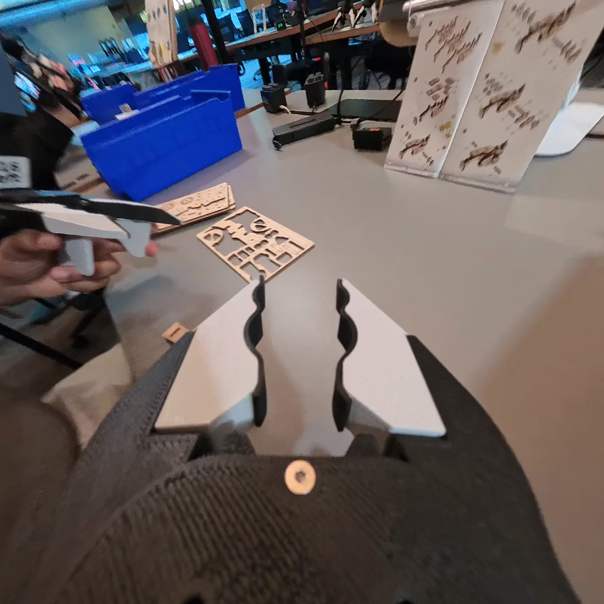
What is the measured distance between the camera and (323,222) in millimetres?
332

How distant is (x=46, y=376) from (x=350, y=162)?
1673mm

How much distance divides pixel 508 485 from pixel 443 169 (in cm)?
38.1

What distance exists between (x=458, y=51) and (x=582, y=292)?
296 millimetres

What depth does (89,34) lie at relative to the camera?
4.217 meters

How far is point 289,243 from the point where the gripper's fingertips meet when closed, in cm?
17.7

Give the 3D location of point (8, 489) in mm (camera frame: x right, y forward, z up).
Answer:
(-223, 193, -143)

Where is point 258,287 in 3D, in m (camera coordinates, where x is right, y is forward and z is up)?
(-0.021, 0.124, 0.007)

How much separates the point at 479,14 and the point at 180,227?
1.457 feet

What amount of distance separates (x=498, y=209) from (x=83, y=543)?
375 millimetres

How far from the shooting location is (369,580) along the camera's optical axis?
38 millimetres

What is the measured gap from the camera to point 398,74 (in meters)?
1.674

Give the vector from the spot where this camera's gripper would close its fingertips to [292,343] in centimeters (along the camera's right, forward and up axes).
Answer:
(-0.9, 7.2, -5.1)

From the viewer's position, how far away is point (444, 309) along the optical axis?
215 millimetres

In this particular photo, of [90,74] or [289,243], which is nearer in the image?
[289,243]

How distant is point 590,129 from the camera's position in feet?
1.084

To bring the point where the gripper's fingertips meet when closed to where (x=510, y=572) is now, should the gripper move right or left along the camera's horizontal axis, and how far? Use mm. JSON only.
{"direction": "right", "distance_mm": 32}

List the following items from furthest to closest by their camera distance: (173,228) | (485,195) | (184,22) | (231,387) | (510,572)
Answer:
(184,22), (173,228), (485,195), (231,387), (510,572)

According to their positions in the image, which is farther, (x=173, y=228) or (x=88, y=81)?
(x=88, y=81)

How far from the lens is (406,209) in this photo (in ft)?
1.026

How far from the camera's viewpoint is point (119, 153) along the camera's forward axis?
0.444 meters

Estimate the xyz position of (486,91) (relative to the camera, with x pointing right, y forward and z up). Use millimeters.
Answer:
(206, 282, 234)

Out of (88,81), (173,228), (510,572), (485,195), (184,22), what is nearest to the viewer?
(510,572)

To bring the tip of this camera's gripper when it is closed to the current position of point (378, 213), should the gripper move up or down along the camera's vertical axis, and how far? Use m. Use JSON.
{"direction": "up", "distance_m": 0.097}

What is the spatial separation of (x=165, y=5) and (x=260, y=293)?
4.487ft

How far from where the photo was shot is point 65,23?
13.286ft

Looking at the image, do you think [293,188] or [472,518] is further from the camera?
[293,188]
